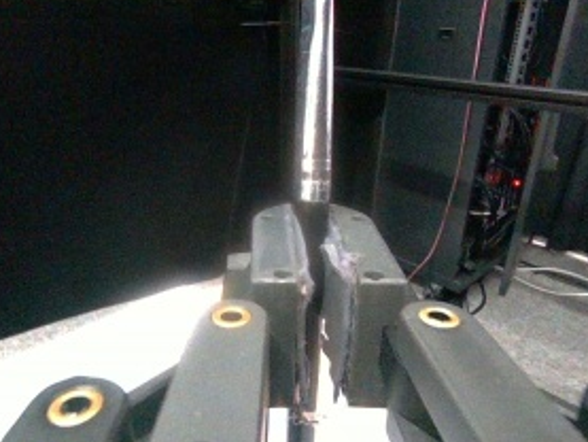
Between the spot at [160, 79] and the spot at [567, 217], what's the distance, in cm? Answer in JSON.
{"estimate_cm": 171.4}
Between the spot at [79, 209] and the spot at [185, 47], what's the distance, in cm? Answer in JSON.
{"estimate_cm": 43.4}
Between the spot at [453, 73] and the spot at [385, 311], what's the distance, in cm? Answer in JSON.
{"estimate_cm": 151.9}
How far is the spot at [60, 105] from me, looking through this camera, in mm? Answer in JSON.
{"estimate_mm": 895}
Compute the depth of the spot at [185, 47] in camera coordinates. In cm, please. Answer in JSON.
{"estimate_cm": 103.8}
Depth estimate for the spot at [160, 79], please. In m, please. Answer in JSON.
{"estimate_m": 1.018}
